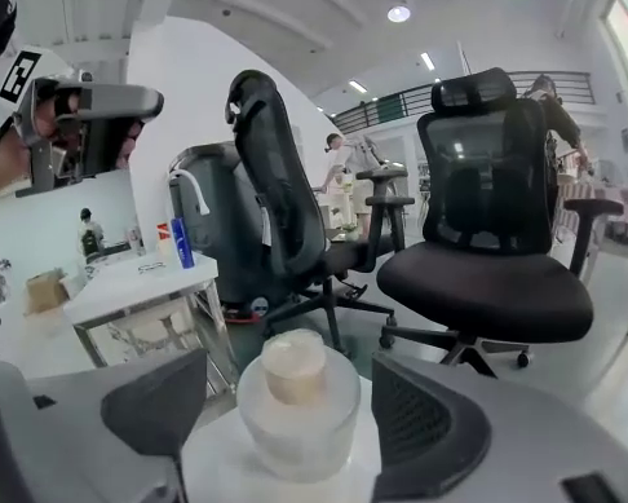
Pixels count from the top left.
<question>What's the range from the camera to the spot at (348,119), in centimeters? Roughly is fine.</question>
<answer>565 cm</answer>
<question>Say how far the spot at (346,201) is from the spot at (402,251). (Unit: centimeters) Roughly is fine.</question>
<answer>287 cm</answer>
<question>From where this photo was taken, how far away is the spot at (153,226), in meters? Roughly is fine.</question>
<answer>1.02 m</answer>
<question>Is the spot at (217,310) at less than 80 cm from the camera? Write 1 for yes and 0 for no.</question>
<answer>1</answer>
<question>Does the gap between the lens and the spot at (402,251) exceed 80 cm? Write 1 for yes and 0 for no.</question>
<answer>0</answer>
